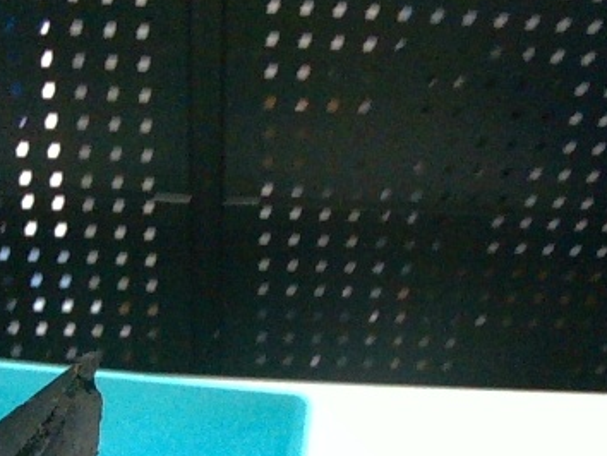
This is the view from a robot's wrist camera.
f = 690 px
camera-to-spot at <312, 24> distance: 0.765 m
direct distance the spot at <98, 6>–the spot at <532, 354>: 0.663 m
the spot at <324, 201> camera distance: 0.850 m
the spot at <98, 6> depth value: 0.749 m
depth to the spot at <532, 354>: 0.866 m
